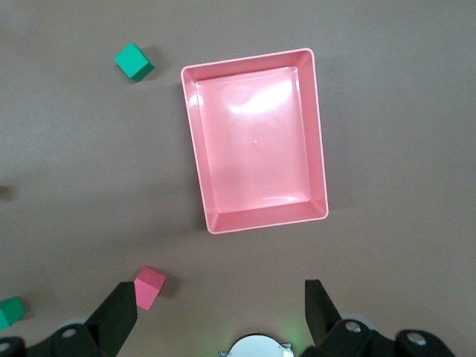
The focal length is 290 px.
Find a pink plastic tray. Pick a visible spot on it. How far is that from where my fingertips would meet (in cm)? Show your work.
Where the fingertips would meet: pixel (220, 284), depth ≈ 16.4 cm
Pink plastic tray: pixel (253, 109), depth ≈ 61.9 cm
Ahead = object depth - fingertip depth = 61.9 - 16.4 = 45.5 cm
Right of the fingertips ≈ 4.1 cm
Down from the fingertips ≈ -21.0 cm
Total distance = √(ahead² + right² + down²) = √(45.5² + 4.1² + (-21.0)²) = 50.3 cm
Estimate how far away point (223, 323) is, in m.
0.73
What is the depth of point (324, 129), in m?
0.63
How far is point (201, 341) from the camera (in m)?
0.74
